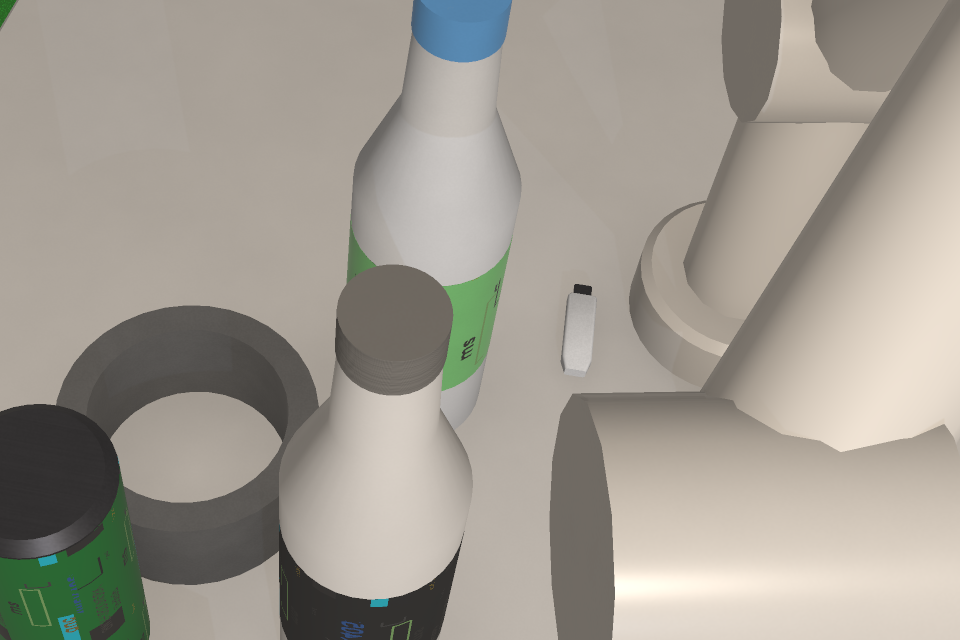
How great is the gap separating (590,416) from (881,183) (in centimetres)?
7.8

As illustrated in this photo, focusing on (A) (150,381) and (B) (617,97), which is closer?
(A) (150,381)

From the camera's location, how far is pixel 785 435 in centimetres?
29.2

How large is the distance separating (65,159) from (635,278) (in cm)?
26.8

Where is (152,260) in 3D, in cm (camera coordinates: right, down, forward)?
(-14.6, -2.7, 66.0)

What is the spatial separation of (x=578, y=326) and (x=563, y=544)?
33.6 cm

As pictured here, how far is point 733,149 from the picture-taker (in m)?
0.58

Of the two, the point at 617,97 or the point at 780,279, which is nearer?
the point at 780,279

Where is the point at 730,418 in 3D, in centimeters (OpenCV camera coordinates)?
(5.0, 2.0, 29.6)

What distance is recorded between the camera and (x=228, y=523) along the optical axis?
54.2cm

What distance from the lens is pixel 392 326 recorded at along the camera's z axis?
0.38 metres

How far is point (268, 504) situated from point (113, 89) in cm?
26.2

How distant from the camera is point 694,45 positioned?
2.532 ft

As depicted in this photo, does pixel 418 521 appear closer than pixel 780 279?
No

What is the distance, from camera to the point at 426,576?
45.9 centimetres

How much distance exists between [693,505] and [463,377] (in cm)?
31.6

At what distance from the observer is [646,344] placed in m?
0.66

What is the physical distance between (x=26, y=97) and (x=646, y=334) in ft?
1.03

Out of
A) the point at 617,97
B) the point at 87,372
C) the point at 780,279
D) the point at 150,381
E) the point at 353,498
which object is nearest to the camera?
the point at 780,279

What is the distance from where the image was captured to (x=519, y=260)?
68.2 cm

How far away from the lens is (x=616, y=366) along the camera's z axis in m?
0.66

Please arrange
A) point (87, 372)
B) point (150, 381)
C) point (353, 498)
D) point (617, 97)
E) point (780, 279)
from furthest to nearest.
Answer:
point (617, 97)
point (150, 381)
point (87, 372)
point (353, 498)
point (780, 279)

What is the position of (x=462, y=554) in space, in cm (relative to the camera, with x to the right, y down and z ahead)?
(-0.7, 9.5, 59.8)
